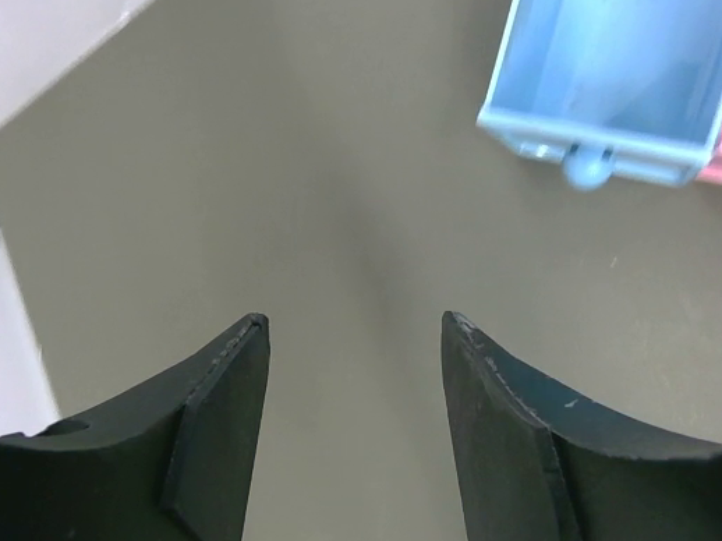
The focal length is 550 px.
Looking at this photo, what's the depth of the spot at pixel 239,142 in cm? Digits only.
32.3

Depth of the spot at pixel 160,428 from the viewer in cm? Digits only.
7.4

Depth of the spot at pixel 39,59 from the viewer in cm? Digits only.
35.7

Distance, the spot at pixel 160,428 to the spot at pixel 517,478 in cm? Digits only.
5.1

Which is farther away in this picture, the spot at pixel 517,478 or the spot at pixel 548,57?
spot at pixel 548,57

